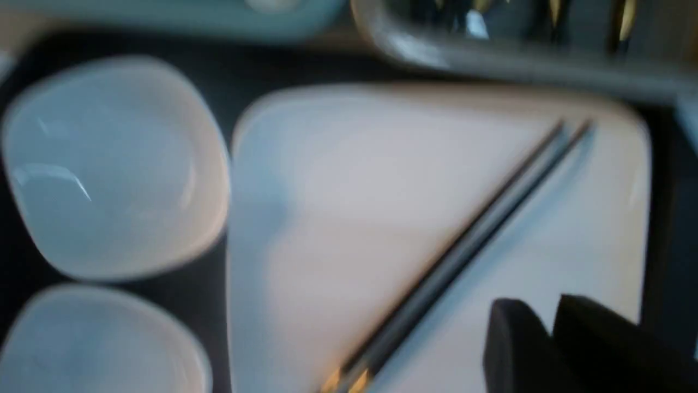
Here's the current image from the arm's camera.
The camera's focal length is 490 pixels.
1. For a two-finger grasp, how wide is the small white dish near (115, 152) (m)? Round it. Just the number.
0.14
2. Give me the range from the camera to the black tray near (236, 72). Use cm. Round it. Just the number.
29
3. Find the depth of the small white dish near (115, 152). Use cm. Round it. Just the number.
31
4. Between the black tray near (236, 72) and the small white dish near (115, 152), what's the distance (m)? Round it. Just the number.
0.09
